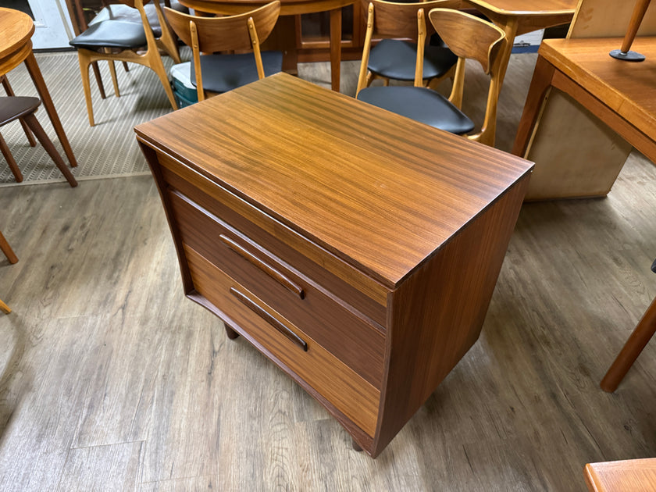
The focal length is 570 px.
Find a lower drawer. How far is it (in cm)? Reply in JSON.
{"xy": [287, 344], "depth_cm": 133.9}
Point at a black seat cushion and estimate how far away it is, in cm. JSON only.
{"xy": [418, 106], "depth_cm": 187.5}
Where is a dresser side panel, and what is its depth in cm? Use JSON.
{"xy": [443, 312], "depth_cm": 115.3}
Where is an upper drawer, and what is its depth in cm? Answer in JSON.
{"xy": [280, 240], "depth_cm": 110.9}
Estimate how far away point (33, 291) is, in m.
1.883
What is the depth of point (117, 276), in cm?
193.8
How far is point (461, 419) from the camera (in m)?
1.486
